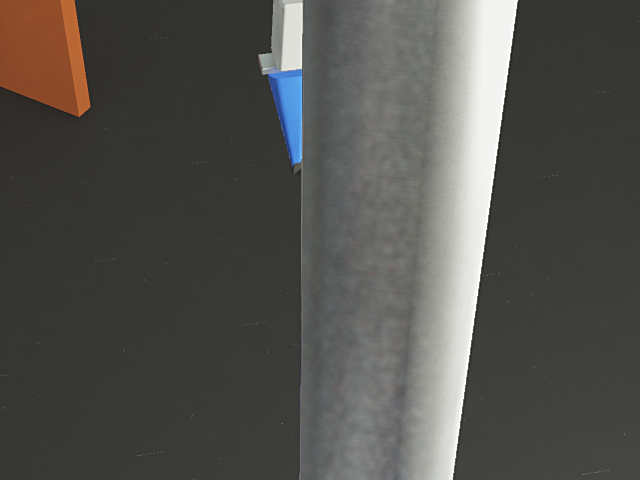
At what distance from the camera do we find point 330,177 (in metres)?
0.413

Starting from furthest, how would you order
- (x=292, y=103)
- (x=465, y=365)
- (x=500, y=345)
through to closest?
(x=500, y=345) > (x=292, y=103) > (x=465, y=365)

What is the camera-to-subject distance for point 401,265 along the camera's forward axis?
0.425m

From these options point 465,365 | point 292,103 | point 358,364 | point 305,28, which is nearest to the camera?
point 305,28

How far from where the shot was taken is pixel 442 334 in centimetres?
45.5

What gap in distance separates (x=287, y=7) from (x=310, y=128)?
389mm

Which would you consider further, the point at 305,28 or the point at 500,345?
the point at 500,345

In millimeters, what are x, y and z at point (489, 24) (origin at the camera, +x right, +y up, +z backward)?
(54, 69, -373)

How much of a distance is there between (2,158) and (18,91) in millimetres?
198

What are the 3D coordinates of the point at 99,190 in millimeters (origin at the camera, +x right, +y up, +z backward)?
(-413, 93, -2199)

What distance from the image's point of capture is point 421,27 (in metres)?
0.363

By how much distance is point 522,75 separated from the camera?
2478mm

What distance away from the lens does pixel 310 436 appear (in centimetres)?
51.3

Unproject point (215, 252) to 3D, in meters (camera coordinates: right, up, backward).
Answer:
(-0.186, -0.022, -2.089)

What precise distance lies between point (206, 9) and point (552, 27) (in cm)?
77.2

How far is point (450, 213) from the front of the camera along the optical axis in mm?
415

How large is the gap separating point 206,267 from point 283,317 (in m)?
0.179

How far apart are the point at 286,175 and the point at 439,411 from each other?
1.766 metres

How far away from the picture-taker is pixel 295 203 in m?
2.184

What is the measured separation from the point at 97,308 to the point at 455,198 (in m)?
1.639

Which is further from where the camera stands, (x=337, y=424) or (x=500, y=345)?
(x=500, y=345)

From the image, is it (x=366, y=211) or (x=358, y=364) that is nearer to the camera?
(x=366, y=211)

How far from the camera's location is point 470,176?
1.350 feet
